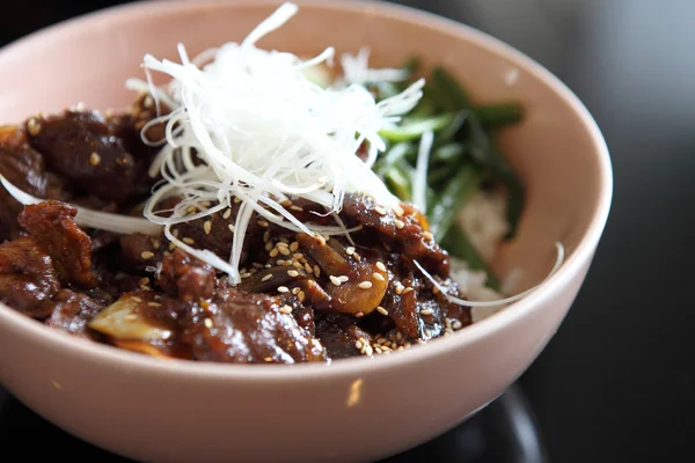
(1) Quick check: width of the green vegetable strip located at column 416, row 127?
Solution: 0.7 cm.
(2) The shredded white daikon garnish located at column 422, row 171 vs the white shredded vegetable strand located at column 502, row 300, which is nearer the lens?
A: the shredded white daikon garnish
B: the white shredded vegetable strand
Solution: B
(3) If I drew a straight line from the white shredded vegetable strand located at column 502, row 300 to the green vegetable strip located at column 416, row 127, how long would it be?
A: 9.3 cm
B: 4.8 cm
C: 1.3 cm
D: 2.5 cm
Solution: A
